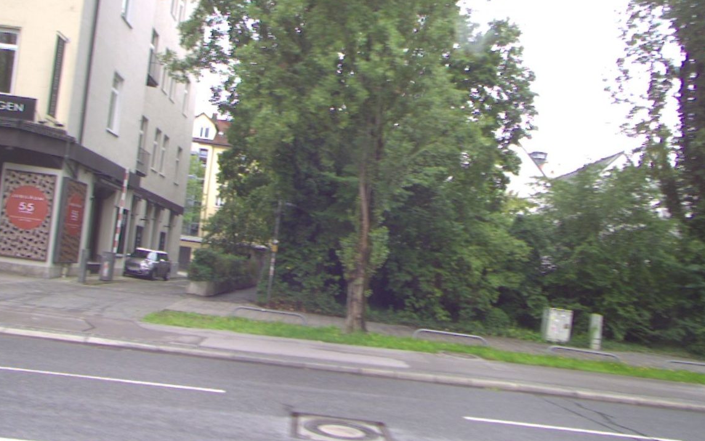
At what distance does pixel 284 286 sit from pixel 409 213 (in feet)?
15.4

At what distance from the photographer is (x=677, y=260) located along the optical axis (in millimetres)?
20997

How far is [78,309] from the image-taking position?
43.7 feet

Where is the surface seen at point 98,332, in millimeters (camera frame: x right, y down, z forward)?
(-4508, 1914, 10422)

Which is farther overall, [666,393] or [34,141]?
[34,141]

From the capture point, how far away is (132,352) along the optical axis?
9.59 m

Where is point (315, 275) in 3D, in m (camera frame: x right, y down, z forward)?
(-1.27, 1.80, 20.44)

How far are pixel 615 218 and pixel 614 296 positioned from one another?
2.62 metres

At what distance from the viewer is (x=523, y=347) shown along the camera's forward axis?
18.0m

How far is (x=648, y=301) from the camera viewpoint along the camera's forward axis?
2105cm

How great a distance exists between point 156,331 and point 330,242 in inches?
382

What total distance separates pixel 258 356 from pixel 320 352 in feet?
4.99

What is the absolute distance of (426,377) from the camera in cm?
1045

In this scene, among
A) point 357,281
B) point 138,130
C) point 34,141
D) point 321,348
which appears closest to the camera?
point 321,348

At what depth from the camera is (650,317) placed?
825 inches

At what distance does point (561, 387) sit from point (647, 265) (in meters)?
12.2

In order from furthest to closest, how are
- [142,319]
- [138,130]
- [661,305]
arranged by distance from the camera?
[138,130], [661,305], [142,319]

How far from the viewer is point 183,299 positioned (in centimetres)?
1888

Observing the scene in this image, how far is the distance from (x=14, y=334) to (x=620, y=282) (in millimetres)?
18348

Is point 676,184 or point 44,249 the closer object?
point 44,249

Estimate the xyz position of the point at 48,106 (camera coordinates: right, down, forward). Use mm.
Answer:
(-10041, -3632, 19876)

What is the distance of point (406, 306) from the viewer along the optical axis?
899 inches

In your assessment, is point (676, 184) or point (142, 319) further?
point (676, 184)
